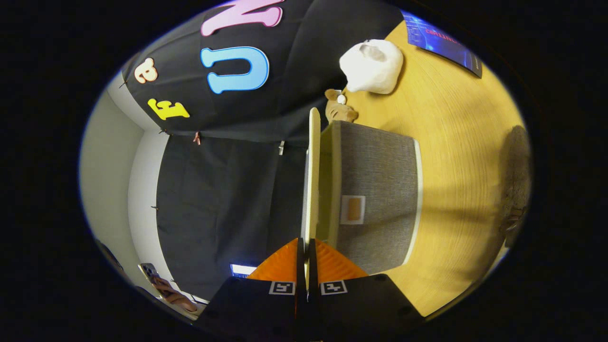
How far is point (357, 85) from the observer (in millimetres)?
269

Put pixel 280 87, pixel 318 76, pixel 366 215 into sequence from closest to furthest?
pixel 366 215
pixel 318 76
pixel 280 87

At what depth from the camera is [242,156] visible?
1.067m

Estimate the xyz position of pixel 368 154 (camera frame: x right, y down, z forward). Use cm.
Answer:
(8.2, -3.6, 19.9)

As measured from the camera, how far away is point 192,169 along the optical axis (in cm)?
99.9

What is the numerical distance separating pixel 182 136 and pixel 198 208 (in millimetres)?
779

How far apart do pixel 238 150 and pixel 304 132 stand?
1.683 ft

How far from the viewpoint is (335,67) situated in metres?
0.466

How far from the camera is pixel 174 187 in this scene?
0.942 metres

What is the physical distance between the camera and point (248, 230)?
0.961 meters

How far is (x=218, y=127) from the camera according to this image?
995mm

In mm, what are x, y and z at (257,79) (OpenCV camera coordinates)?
(-227, -507, 543)

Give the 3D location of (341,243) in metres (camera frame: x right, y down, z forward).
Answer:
(0.042, 0.095, 0.174)

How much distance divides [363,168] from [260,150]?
101.4 cm

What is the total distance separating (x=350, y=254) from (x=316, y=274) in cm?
12.0

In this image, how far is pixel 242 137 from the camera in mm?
1067

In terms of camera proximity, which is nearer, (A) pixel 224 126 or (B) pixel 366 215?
(B) pixel 366 215

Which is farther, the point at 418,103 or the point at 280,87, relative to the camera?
the point at 280,87

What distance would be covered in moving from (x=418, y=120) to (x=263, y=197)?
99.0 cm

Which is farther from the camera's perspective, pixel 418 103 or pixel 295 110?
pixel 295 110

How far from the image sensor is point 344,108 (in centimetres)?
47.2

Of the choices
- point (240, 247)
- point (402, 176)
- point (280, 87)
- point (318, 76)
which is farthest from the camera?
point (240, 247)

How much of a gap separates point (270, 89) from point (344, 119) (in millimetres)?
436
